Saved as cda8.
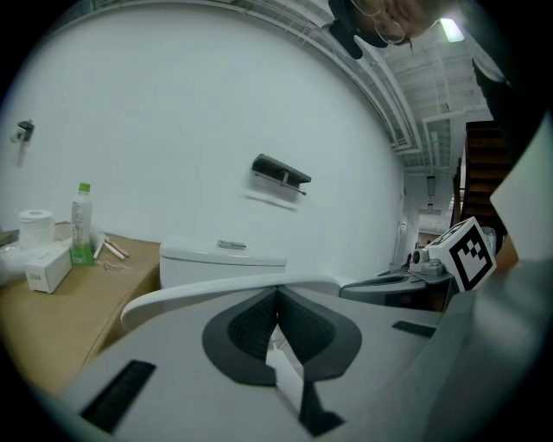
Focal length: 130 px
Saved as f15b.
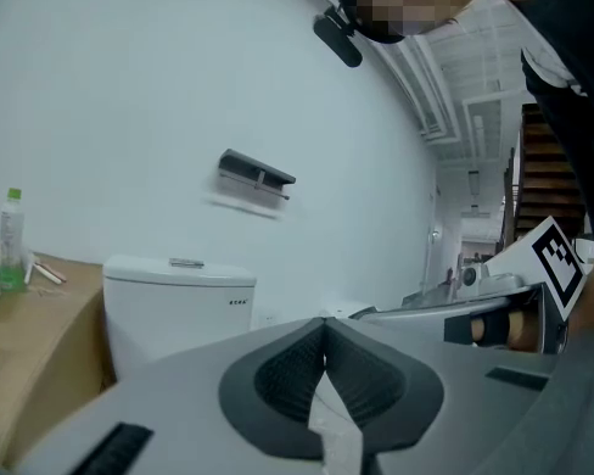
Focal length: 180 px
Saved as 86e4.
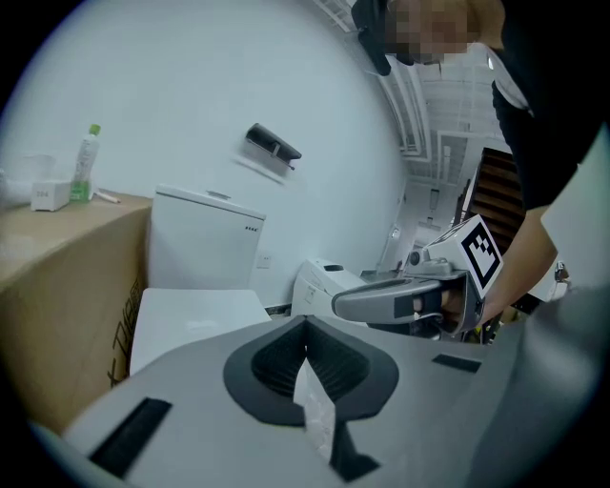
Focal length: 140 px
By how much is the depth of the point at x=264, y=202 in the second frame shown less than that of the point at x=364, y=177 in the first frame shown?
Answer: 31.7 cm.
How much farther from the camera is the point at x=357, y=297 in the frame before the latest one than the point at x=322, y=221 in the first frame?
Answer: 38.7 cm.
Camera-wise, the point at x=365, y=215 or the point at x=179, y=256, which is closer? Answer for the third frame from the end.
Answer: The point at x=179, y=256.
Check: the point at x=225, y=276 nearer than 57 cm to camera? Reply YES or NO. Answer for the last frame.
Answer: YES.
